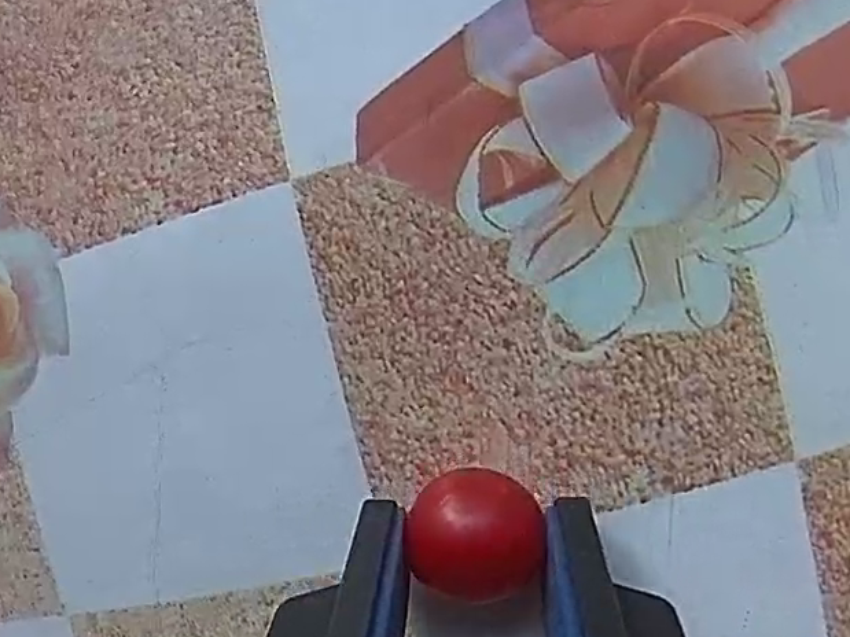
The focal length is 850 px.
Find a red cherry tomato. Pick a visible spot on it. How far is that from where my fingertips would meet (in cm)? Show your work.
Where the fingertips would meet: pixel (477, 547), depth ≈ 12.9 cm
Red cherry tomato: pixel (471, 527), depth ≈ 10.9 cm
Ahead = object depth - fingertip depth = 10.9 - 12.9 = -2.0 cm
Right of the fingertips ≈ -0.1 cm
Down from the fingertips ≈ -0.9 cm
Straight-line distance = √(ahead² + right² + down²) = √((-2.0)² + (-0.1)² + (-0.9)²) = 2.2 cm
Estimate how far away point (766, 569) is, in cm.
12.3
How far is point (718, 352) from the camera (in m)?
0.125
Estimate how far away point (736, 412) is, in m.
0.125
